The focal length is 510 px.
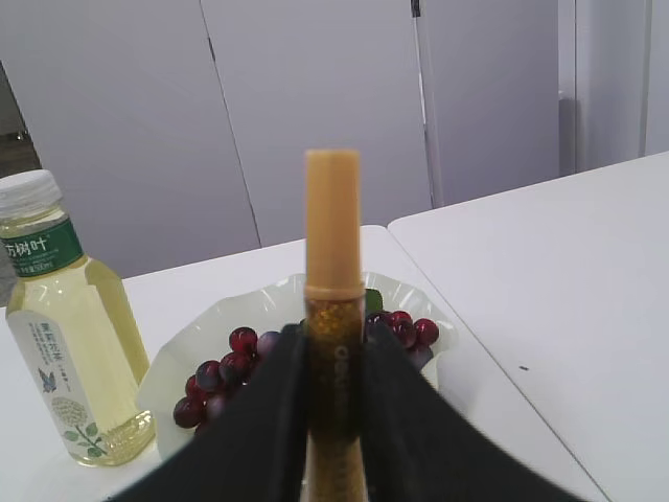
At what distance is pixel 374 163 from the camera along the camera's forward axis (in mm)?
1148

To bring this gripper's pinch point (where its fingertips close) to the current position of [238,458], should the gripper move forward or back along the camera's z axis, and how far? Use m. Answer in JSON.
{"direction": "back", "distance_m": 0.053}

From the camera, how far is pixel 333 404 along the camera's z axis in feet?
0.34

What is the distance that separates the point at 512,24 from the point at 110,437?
109.4 cm

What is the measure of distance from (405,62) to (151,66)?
1.700 ft

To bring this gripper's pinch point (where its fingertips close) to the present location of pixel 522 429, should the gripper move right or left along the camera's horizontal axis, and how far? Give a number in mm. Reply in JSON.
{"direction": "right", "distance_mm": 122}

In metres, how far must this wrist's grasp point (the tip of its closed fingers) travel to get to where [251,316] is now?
0.34

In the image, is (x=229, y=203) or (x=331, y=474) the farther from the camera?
(x=229, y=203)

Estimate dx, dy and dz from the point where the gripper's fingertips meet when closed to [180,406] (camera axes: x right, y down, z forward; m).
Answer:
(-0.096, 0.083, 0.198)

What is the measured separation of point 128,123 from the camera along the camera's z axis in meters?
1.08

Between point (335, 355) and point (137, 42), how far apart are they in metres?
1.07

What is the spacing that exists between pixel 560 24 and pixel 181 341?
4.200 feet

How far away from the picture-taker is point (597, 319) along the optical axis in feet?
1.41

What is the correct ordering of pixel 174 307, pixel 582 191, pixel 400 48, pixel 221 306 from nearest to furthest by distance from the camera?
pixel 221 306 → pixel 174 307 → pixel 582 191 → pixel 400 48

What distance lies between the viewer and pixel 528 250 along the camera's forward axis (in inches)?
22.14

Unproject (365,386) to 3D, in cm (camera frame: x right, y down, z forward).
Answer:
(0.6, 3.0, 10.0)

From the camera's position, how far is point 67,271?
0.33m

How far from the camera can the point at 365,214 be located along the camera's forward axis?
3.906 ft

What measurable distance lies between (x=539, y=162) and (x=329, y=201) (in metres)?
1.28

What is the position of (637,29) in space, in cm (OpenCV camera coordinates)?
(59.7, -40.0, 102.6)

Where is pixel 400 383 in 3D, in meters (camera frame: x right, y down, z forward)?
(0.011, 0.026, 0.089)

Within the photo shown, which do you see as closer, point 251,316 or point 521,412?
point 521,412

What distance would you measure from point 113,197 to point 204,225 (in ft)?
0.66

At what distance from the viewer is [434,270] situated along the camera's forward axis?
562 mm

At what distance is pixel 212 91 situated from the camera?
1.07 meters

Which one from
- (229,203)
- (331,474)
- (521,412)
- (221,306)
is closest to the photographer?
(331,474)

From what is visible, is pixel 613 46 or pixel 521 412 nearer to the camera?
pixel 521 412
